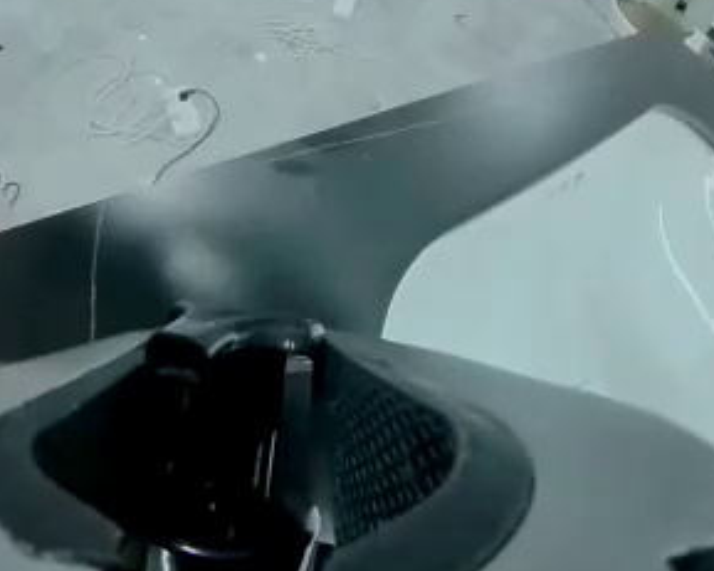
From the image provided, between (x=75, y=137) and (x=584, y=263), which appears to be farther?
(x=75, y=137)

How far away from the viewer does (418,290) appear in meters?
0.197

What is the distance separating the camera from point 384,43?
1.400 m

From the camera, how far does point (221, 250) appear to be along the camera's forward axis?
0.572 ft

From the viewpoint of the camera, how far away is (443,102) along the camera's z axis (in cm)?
24.5

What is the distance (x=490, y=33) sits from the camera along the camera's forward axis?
5.270 ft

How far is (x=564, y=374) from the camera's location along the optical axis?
0.215 metres

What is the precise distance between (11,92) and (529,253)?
1.678m

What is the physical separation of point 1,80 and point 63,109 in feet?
1.351

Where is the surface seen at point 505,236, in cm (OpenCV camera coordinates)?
(8.7, -2.5, 22.3)

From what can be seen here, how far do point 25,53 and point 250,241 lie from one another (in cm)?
176.2

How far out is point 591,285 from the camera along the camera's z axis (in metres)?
0.237

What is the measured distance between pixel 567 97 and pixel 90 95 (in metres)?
1.419

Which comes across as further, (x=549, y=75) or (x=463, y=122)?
(x=549, y=75)

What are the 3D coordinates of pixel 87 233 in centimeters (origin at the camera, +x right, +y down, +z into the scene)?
(-13.2, -1.8, 15.5)

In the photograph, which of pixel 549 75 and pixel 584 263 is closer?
pixel 584 263

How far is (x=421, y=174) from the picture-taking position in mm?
220

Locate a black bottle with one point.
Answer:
[218,480]
